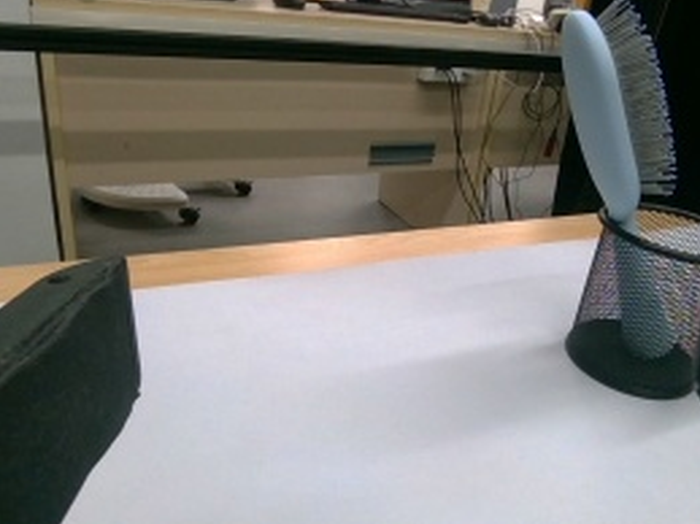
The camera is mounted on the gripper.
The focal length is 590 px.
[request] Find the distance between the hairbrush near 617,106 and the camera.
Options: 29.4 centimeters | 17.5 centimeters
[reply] 29.4 centimeters
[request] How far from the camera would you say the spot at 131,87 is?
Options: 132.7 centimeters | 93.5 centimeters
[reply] 132.7 centimeters
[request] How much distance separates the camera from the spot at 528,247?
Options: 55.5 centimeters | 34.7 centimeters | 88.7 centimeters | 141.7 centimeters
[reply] 55.5 centimeters
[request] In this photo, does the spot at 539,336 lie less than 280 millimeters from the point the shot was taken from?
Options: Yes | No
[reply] No
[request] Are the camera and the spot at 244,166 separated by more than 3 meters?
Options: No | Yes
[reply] No
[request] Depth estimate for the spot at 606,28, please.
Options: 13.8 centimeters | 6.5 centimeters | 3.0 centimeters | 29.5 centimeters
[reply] 29.5 centimeters
